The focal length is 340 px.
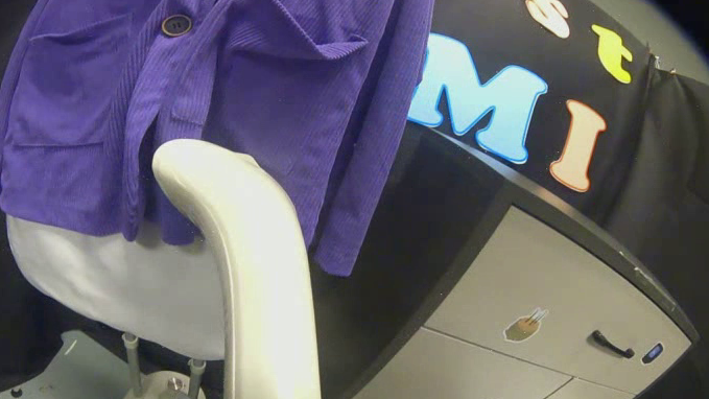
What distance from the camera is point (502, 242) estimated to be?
23.7cm

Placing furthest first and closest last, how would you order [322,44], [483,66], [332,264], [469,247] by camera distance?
[483,66] → [332,264] → [469,247] → [322,44]

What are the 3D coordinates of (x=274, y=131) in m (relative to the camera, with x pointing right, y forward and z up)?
(-0.050, 0.219, 0.053)

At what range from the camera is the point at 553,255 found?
9.23 inches

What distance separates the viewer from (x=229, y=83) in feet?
0.658

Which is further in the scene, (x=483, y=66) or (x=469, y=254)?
(x=483, y=66)

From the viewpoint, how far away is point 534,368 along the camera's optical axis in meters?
0.291

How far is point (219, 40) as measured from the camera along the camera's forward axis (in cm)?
18.7

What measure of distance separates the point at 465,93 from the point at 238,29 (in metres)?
0.701

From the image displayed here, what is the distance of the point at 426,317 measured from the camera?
0.273 metres

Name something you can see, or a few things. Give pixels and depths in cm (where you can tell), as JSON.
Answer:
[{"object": "dark handle", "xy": [610, 345]}, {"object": "dark button", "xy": [175, 25]}, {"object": "garment steamer", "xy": [261, 326]}, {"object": "jacket", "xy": [219, 64], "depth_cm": 19.4}, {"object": "white mannequin torso", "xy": [115, 275]}, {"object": "grey cabinet", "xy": [534, 336], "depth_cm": 27.0}]

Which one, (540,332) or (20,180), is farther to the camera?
(540,332)

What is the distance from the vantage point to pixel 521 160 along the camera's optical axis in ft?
2.697

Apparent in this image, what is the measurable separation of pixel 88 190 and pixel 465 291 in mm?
300

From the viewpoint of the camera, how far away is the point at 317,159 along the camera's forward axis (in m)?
0.231

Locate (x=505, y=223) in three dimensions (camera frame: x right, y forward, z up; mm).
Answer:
(110, 231, -13)

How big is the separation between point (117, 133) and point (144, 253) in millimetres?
108

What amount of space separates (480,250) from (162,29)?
283 millimetres
